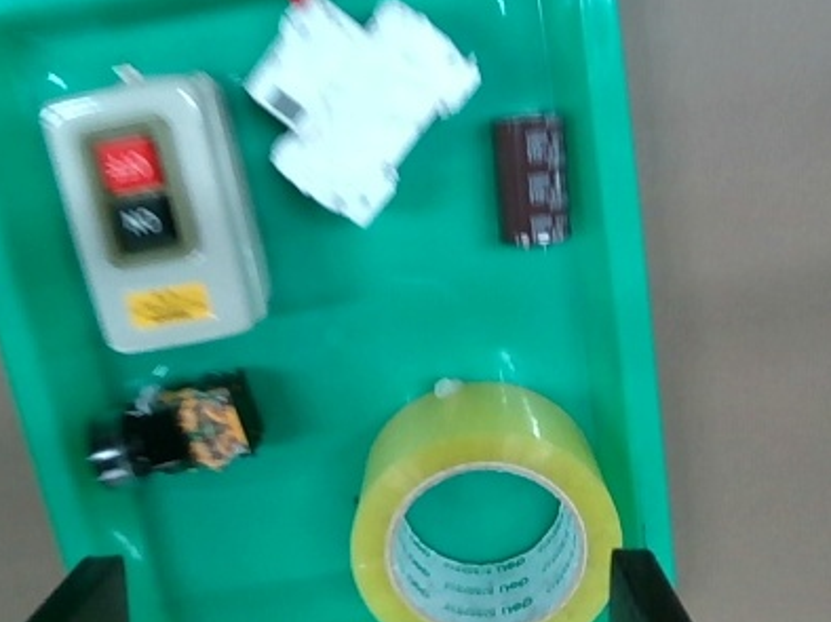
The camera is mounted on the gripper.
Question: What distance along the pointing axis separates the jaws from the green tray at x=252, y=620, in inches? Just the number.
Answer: 8.7

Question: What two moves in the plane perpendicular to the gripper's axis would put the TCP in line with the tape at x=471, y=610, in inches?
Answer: 1.2 right; 4.3 down

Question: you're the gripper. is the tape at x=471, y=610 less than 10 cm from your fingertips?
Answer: no

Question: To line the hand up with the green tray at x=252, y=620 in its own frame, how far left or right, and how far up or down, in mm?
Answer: 74 left; 133 down

